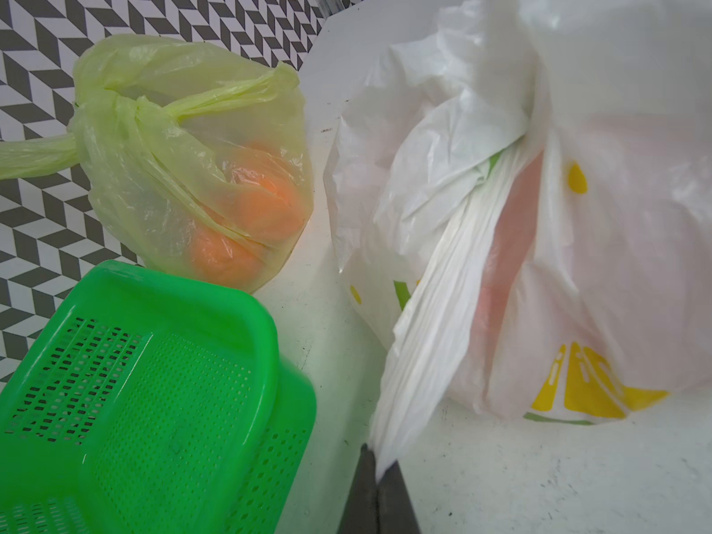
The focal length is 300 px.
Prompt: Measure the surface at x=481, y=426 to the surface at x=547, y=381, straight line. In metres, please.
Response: They're about 0.078 m apart.

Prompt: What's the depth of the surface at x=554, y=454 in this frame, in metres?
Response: Roughly 0.160 m from the viewpoint.

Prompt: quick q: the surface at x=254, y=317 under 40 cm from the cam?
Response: Yes

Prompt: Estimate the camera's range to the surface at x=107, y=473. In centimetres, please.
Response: Looks like 32.7 cm.

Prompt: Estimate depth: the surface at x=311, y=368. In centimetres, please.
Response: Looks like 26.2 cm.

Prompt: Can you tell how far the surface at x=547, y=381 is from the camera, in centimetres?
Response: 12.3 cm.

